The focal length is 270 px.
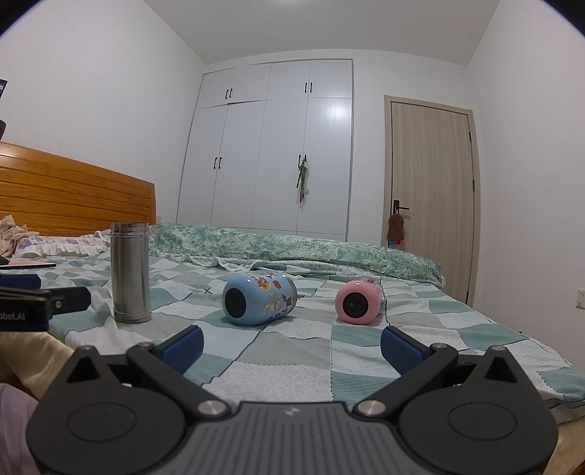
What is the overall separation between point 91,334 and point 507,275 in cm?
220.5

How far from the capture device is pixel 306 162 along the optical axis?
229.9 centimetres

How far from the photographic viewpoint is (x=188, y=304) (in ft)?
1.570

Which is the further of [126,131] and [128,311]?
[126,131]

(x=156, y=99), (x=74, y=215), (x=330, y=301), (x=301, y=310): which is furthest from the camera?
(x=156, y=99)

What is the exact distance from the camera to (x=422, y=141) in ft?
6.783

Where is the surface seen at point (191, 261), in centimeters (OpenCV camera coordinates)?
(-45.0, -0.6, 111.9)

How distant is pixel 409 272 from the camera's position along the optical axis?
3.489ft

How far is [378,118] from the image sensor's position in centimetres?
214.0

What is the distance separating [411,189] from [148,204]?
2262mm

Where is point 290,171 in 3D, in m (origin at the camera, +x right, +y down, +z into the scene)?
(-0.045, -0.808, 2.332)

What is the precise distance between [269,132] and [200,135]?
77.4 cm

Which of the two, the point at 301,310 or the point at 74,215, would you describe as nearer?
the point at 301,310

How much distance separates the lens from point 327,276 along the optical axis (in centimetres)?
103.6

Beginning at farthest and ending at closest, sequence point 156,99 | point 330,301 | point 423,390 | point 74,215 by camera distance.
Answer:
point 156,99
point 74,215
point 330,301
point 423,390

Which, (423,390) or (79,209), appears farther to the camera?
(79,209)

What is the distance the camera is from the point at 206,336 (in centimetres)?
32.2

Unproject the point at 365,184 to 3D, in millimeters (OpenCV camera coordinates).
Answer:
(600, -665, 2199)

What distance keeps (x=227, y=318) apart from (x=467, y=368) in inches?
15.14

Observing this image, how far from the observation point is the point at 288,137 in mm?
2321

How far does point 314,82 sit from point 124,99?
1.755 m

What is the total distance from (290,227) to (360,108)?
1297 mm

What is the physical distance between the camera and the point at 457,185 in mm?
2023
